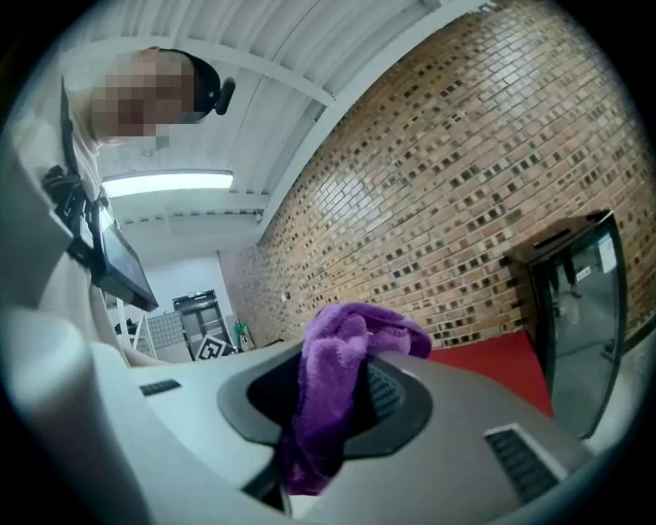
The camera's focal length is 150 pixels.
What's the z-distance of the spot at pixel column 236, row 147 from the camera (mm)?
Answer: about 1298 millimeters
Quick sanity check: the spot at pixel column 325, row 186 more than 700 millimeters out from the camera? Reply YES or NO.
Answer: YES
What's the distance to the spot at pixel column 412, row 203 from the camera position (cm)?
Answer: about 83 centimeters
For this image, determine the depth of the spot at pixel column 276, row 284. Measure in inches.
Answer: about 89 inches
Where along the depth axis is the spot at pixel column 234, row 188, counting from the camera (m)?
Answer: about 1.81 meters
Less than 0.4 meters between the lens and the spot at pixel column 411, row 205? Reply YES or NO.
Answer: NO
